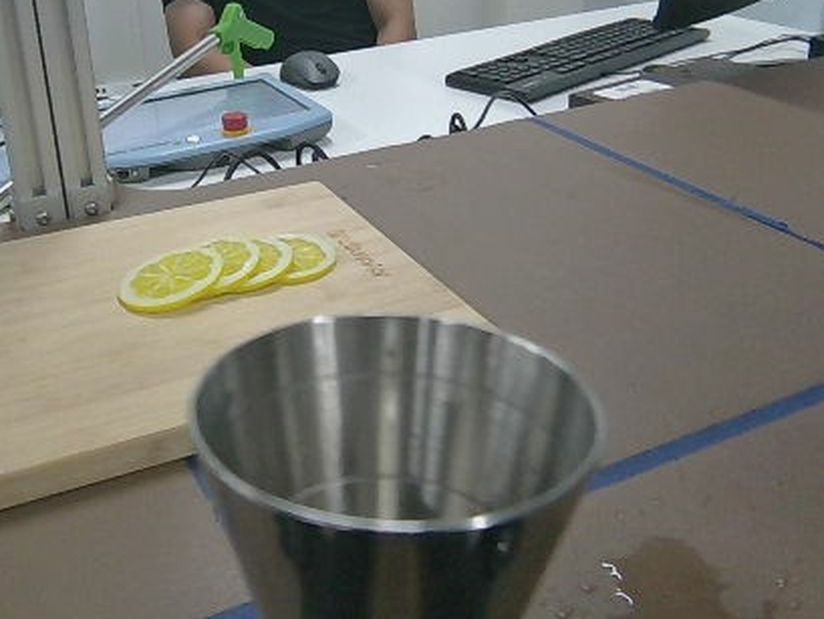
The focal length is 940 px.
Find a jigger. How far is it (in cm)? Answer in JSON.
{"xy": [399, 462], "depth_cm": 14.0}
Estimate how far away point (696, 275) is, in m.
0.537
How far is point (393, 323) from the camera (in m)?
0.139
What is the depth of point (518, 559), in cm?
10.4
